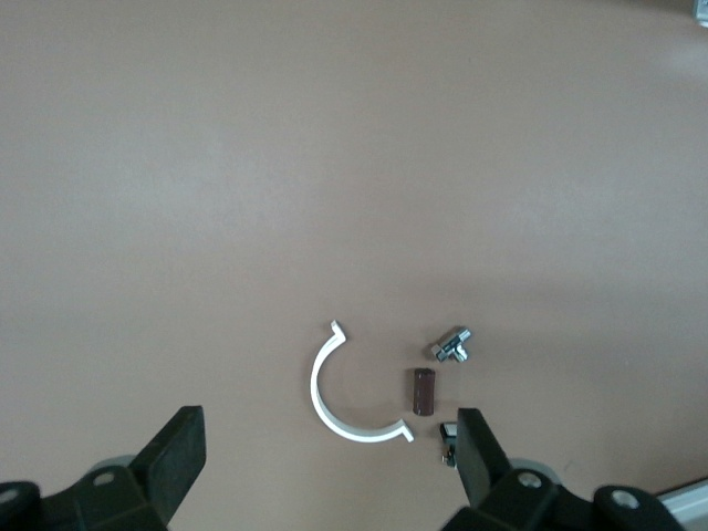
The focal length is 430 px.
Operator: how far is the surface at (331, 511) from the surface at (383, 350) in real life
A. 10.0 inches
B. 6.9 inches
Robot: A. 10.0 inches
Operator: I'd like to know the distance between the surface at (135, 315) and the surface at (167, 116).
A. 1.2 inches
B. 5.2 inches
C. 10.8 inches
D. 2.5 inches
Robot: C. 10.8 inches
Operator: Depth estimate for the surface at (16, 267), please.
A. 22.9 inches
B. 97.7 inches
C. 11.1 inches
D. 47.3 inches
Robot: A. 22.9 inches
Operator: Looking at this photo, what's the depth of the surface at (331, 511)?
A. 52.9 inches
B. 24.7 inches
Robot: B. 24.7 inches
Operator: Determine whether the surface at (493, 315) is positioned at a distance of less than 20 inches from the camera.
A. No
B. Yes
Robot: A. No
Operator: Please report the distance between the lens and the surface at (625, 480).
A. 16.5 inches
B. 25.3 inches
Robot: B. 25.3 inches
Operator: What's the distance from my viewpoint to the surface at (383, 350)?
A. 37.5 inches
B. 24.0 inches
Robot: B. 24.0 inches
